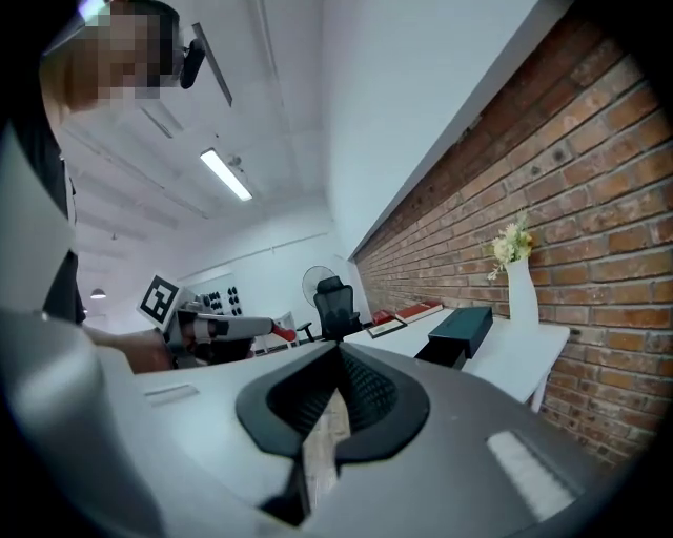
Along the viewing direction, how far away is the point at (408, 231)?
Roughly 101.4 cm from the viewpoint.
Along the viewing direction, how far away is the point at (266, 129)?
Roughly 162.0 cm from the viewpoint.
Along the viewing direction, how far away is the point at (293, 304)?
Roughly 317.6 cm from the viewpoint.
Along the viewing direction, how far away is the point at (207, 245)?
Roughly 326.0 cm from the viewpoint.
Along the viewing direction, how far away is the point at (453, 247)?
Roughly 65.5 cm from the viewpoint.
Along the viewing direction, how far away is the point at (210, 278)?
Roughly 326.5 cm from the viewpoint.
